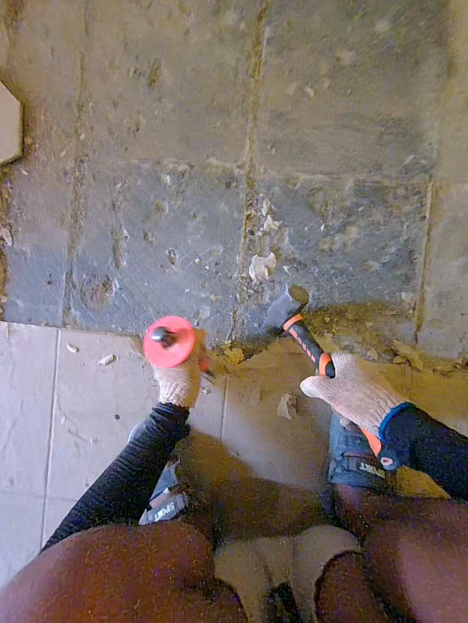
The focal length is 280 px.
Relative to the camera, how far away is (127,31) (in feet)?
1.693

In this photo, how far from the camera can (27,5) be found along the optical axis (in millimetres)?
522

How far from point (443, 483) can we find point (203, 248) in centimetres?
48.1

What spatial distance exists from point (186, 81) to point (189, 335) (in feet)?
1.561

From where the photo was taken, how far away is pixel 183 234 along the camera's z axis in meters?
0.530

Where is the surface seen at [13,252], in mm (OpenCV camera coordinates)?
(-435, -116, 551)

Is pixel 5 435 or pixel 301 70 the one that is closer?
pixel 301 70

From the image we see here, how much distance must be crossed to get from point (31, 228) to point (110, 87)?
1.013ft

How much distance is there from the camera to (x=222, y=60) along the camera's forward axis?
1.678 feet

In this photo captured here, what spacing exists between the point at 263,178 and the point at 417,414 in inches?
17.55

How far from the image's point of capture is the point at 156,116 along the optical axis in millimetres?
523

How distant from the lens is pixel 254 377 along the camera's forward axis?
1.724ft

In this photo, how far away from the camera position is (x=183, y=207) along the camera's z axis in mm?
528

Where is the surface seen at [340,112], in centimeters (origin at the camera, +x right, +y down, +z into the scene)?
(19.1, -35.8, 50.0)

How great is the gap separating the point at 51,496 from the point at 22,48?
86.4 cm

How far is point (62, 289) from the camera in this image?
550 millimetres

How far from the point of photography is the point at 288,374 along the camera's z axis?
520mm

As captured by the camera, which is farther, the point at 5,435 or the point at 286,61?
the point at 5,435

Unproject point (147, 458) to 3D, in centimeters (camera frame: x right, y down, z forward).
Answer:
(-12.6, 21.4, 40.6)

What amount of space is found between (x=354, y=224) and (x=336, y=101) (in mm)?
219
